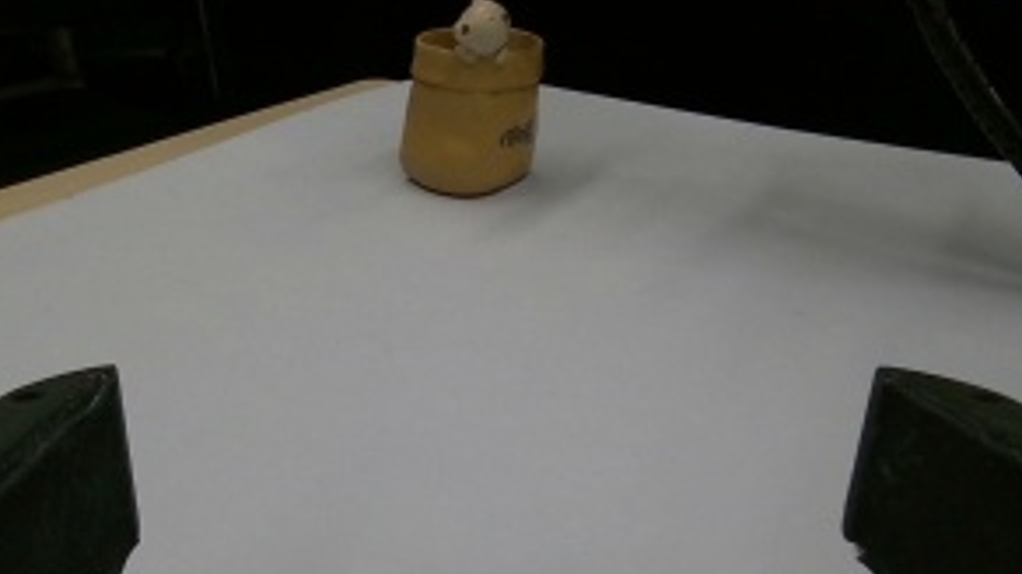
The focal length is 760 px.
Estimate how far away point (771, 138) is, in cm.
55.5
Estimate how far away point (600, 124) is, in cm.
57.3
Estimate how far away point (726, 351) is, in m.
0.314
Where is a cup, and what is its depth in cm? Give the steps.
Location: (477, 120)
Edges: (464, 195), (473, 62)
Span in pixels = sqrt((473 - 464)**2 + (195 - 62)**2) = 133 px
True span ~ 7.0 cm
Depth = focal length * true span / span in pixels = 760 * 7.0 / 133 = 40.0 cm
